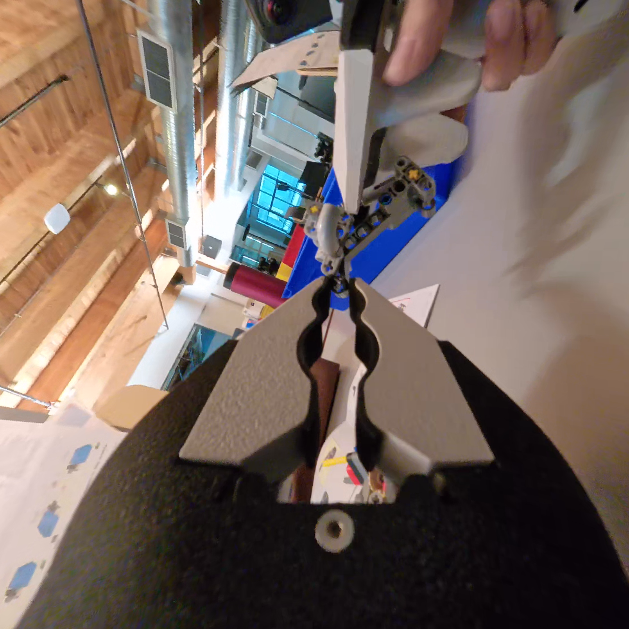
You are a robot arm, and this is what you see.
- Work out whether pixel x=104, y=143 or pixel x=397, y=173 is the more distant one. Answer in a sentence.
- Pixel x=104, y=143 is further.
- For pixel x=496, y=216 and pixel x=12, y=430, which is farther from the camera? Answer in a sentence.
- Pixel x=12, y=430 sits farther back.
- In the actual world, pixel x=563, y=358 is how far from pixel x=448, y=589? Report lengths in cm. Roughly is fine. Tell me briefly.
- About 11 centimetres, straight-line.
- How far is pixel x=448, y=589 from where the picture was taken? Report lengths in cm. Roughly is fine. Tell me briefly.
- Estimated at 4 centimetres.
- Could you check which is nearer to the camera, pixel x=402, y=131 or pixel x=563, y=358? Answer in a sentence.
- I'd say pixel x=563, y=358.
